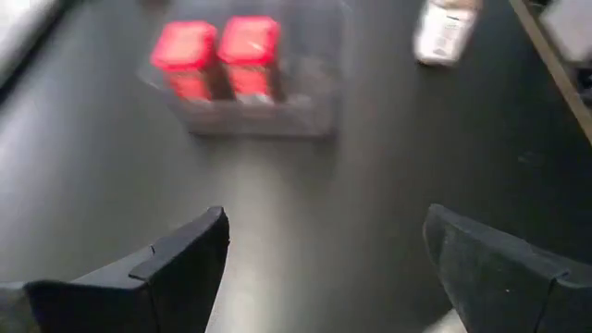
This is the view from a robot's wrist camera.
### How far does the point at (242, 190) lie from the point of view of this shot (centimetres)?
Approx. 31.0 cm.

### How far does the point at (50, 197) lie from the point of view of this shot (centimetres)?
Approx. 31.7 cm.

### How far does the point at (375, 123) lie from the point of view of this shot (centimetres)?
Approx. 34.5 cm.

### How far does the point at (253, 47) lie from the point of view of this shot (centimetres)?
Approx. 28.0 cm.

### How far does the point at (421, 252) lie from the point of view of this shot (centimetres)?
Approx. 26.9 cm.

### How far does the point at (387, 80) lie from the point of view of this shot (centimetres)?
Approx. 38.0 cm.

